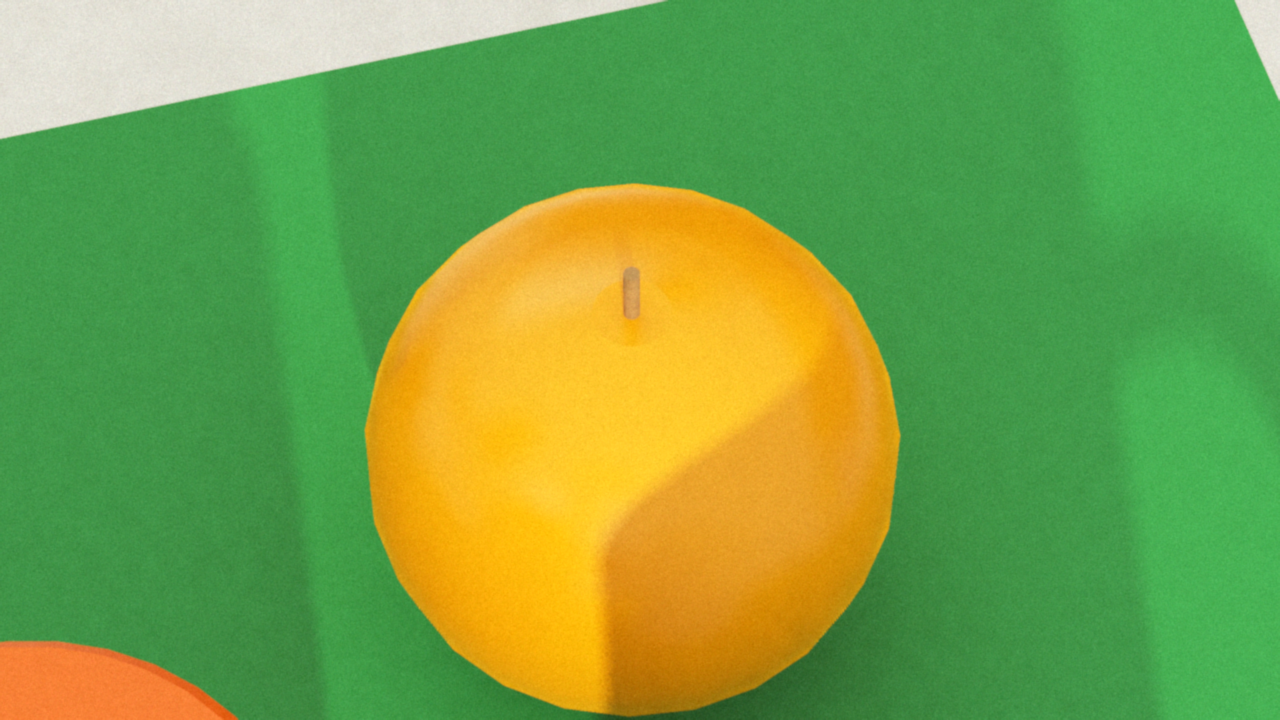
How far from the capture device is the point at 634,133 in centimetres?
68.0

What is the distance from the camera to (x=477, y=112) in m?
0.682

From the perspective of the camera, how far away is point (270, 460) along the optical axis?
0.642 m

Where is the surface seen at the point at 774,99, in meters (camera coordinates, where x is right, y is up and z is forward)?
(0.024, 0.047, 0.684)

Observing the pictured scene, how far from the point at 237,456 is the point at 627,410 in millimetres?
107

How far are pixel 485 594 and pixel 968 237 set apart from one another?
0.139m

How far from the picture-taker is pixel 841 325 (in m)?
0.580

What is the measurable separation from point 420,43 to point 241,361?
117.6 cm

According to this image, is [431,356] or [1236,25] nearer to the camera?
[431,356]

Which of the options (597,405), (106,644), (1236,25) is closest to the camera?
(597,405)

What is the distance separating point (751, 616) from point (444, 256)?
122 mm

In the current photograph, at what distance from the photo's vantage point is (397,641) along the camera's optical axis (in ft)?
2.044

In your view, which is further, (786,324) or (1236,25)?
(1236,25)

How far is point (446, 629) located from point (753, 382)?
0.063m

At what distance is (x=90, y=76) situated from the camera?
1.808 meters

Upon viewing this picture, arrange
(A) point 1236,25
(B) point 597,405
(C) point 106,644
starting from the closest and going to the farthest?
(B) point 597,405, (C) point 106,644, (A) point 1236,25

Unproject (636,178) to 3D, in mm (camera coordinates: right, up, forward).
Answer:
(-1, 32, 674)

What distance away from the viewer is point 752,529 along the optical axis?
56.2cm

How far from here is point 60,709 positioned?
50.0 cm

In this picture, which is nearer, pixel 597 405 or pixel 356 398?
pixel 597 405

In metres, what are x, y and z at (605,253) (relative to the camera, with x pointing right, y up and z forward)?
(-0.005, 0.016, 0.573)

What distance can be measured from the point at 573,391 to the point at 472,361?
1.8 cm

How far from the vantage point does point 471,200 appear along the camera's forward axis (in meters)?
0.672
